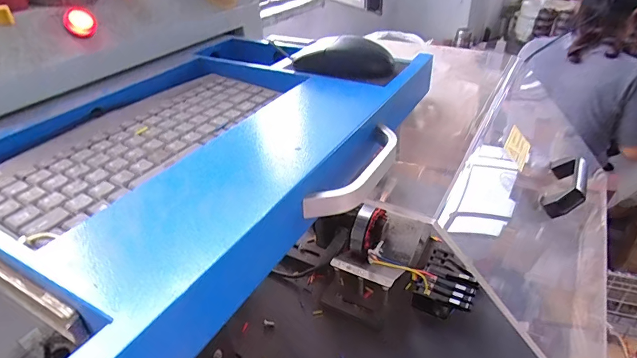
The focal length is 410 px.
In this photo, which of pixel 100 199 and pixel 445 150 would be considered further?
pixel 445 150

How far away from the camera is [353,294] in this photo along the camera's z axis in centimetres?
63.8

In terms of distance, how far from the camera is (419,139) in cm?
177.5

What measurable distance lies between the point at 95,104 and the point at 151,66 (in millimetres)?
106

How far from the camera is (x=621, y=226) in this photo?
1.644 metres

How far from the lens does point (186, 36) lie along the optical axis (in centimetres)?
55.1

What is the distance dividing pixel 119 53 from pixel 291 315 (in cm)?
43.3

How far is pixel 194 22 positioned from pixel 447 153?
146.4 cm

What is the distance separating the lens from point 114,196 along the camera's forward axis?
12.24 inches

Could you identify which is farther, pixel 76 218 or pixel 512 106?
pixel 512 106

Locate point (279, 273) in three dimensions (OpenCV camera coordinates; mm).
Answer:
(-68, 162, 701)

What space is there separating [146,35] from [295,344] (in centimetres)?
46.2

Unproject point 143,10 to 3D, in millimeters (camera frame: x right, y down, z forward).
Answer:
(-217, -209, 503)

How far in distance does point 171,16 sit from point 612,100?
4.196ft

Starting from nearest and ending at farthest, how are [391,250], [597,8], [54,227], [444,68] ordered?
1. [54,227]
2. [391,250]
3. [597,8]
4. [444,68]

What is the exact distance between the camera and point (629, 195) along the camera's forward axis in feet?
4.542

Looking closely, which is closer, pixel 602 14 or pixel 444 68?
pixel 602 14

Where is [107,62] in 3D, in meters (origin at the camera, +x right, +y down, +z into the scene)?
(-0.236, -0.130, 0.454)

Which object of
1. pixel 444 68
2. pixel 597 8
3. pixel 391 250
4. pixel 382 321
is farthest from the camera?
pixel 444 68

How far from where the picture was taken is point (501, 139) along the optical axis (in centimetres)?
155.9

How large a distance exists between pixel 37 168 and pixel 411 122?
5.055 feet

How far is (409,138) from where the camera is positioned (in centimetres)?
178.6

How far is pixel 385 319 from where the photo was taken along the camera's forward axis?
0.605m
